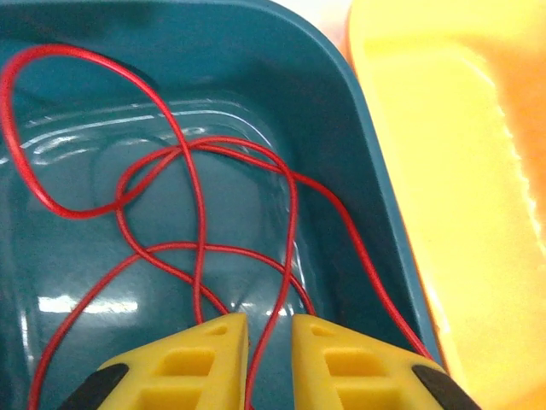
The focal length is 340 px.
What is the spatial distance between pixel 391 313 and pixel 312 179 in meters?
0.067

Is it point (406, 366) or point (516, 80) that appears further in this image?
point (516, 80)

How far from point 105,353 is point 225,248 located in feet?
0.225

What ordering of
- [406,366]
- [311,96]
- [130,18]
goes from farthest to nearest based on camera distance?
[311,96], [130,18], [406,366]

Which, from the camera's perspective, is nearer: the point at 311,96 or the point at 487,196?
the point at 311,96

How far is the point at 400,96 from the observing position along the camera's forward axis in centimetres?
21.0

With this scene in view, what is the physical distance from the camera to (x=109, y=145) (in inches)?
6.15

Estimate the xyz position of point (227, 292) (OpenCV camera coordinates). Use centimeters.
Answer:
(-1.9, 4.1, 16.2)

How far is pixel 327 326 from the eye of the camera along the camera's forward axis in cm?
8.2

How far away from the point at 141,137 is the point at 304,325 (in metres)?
0.123

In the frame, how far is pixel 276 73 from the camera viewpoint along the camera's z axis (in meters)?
0.145

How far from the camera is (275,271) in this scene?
17.0cm

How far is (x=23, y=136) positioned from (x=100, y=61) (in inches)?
2.18

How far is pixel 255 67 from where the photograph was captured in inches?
5.73

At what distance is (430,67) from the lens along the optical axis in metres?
0.220

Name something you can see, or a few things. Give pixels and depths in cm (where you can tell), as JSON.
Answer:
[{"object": "red cable", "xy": [196, 213]}, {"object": "teal tray", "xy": [358, 171], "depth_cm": 13.1}]

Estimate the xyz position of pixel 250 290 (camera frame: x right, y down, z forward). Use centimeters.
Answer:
(-0.8, 4.1, 16.5)

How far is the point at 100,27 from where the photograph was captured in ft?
0.375
